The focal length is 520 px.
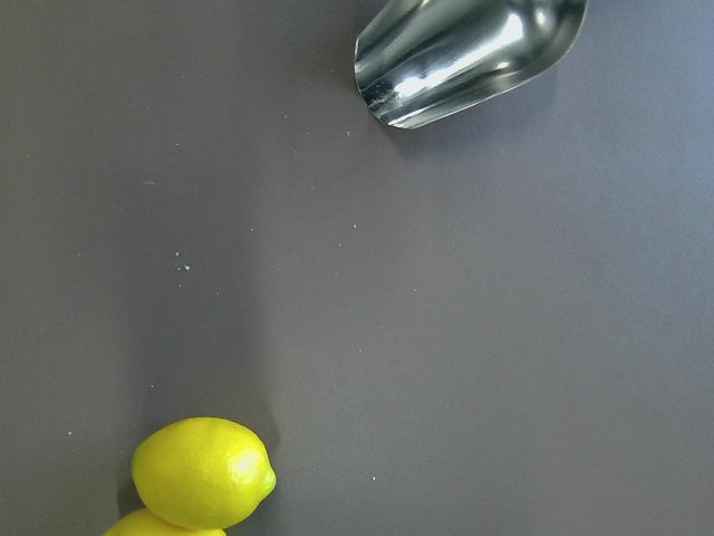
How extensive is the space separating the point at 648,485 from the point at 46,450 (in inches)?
17.02

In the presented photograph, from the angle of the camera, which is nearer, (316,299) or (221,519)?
(221,519)

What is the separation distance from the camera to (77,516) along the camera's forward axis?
1.190 feet

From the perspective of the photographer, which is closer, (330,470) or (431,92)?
(431,92)

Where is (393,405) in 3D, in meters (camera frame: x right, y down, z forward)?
(0.025, 0.099, 0.366)

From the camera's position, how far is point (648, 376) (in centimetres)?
37.1

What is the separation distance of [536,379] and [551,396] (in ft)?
0.058

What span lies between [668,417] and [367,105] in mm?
310

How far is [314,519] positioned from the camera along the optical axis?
370 millimetres

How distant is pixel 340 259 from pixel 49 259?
0.197m

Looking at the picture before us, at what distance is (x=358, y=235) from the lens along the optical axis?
356 millimetres

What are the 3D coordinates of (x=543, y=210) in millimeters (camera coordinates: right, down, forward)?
(129, -39, 359)

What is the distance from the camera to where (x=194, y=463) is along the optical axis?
1.022 ft

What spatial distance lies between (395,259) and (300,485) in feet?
0.571

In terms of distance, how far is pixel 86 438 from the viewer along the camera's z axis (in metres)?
0.359

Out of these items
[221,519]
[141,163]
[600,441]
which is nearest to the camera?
[221,519]

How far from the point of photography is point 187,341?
0.357 meters

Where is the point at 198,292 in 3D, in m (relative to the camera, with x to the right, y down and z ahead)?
(-0.110, 0.018, 0.355)

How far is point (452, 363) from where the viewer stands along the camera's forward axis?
1.198 feet

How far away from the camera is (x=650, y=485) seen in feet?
1.237

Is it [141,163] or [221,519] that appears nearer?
[221,519]

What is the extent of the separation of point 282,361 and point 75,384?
0.144m

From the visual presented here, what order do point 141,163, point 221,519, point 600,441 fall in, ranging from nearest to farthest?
point 221,519, point 141,163, point 600,441
